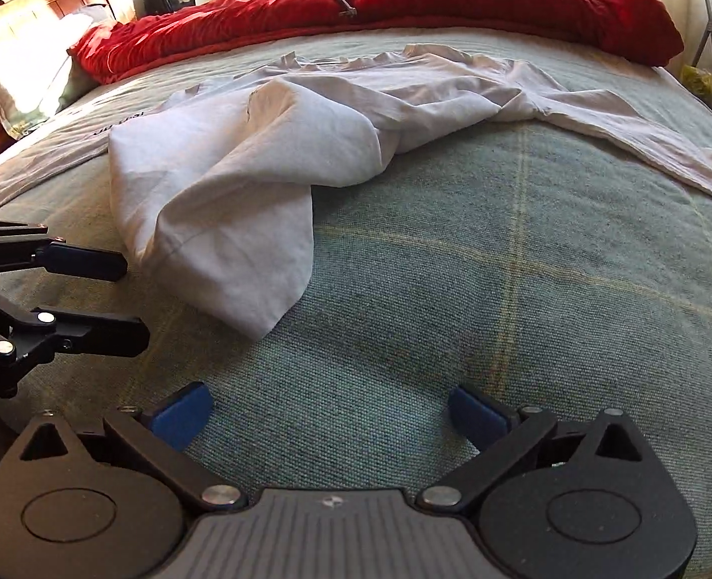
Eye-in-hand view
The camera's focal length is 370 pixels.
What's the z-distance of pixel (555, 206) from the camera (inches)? 7.8
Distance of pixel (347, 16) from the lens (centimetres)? 65.7
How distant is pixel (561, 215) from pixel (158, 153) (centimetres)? 25.8
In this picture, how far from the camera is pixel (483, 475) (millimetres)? 61
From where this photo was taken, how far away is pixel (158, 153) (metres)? 0.214
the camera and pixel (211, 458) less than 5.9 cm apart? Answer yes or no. no
